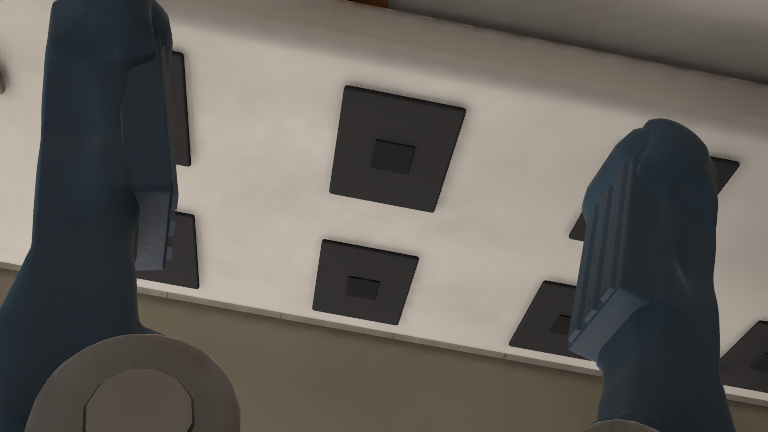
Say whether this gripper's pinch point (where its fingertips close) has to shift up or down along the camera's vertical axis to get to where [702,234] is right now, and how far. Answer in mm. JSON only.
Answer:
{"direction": "down", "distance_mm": 21}

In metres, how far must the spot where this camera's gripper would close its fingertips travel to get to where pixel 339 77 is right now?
0.289

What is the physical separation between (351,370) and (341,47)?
65.34 inches

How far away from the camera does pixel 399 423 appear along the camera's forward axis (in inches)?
74.57

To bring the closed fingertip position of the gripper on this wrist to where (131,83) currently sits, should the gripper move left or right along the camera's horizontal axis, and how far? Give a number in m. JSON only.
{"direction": "left", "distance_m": 0.035}

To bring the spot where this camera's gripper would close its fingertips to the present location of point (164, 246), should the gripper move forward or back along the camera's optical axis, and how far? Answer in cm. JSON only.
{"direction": "back", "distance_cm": 3.0}

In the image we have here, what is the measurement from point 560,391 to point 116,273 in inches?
81.81

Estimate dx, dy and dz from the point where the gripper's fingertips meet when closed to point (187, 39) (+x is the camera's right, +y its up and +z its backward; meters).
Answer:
(-0.109, 0.077, -0.274)

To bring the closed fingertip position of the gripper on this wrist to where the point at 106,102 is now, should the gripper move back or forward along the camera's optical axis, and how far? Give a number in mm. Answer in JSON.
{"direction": "back", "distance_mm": 31}

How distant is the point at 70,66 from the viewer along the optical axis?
9.4 cm

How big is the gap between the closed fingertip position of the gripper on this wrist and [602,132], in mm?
316

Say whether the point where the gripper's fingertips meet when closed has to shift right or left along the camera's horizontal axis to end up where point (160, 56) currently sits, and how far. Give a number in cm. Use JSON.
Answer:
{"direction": "left", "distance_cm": 3.3}

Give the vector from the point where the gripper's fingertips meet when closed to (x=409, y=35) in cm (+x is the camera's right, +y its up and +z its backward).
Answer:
(1.2, 8.1, -28.0)

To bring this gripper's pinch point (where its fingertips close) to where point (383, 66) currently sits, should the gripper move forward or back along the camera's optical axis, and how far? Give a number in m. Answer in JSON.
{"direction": "forward", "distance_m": 0.274}

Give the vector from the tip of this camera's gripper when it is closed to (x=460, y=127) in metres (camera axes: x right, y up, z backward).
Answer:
(0.042, 0.032, -0.295)

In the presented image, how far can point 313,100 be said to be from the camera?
0.419 meters

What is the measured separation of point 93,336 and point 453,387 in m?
1.981

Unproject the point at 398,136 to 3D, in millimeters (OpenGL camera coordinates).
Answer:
(9, 47, -427)

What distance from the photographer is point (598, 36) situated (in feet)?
1.388

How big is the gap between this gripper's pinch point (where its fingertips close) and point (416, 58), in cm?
28.1
